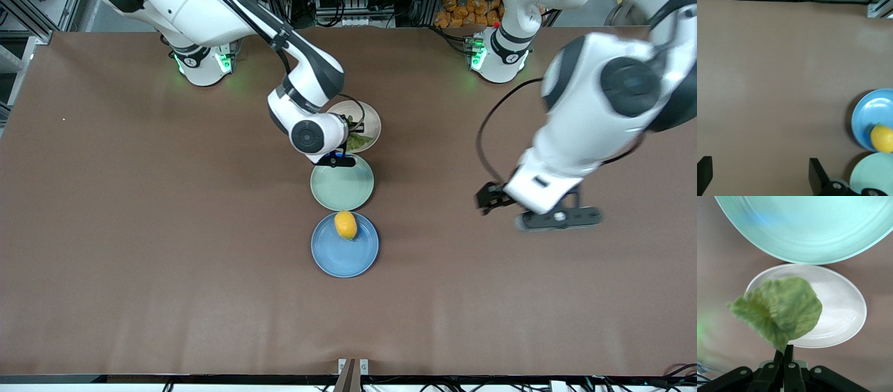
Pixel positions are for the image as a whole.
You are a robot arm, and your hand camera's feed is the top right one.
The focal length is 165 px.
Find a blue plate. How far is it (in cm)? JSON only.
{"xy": [872, 111], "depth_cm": 51.7}
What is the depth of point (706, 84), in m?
0.528
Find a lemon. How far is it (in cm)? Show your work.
Location: (883, 138)
Endpoints: (874, 148), (892, 130)
Apparent size = √((892 − 874)² + (148 − 130)²) = 25 px
Actual size ≈ 7.2 cm
Depth = focal length × actual size / apparent size = 165 × 7.2 / 25 = 47.5 cm
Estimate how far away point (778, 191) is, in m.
0.548
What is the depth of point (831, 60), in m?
0.516
